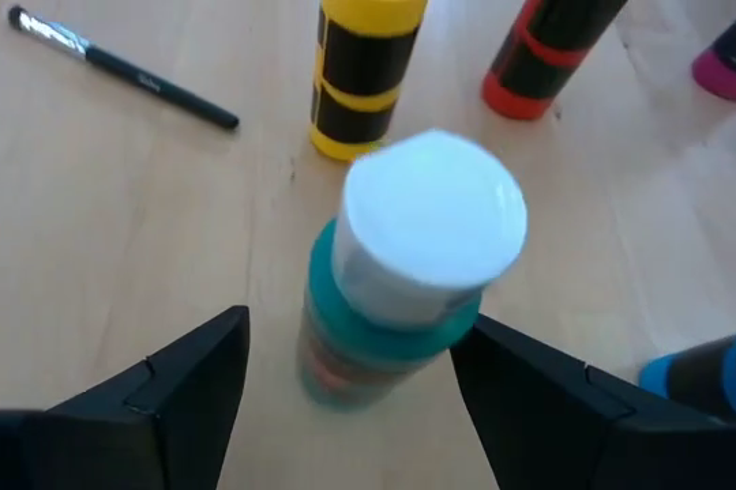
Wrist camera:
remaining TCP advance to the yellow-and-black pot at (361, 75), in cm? 6.3 centimetres ahead.
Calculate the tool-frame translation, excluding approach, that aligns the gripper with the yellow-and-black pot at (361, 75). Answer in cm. Shift 0.8 centimetres right and 6.0 centimetres up.
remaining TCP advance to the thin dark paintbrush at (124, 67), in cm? 11.9 centimetres ahead.
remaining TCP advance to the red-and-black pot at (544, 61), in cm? 10.0 centimetres ahead.
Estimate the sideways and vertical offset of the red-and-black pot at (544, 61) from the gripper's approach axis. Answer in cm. It's 8.7 centimetres right and 6.7 centimetres up in the gripper's frame.
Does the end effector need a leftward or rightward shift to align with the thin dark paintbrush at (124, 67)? From what I can see, left.
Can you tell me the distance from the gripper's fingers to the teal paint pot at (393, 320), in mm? I'd put it at 46 millimetres.
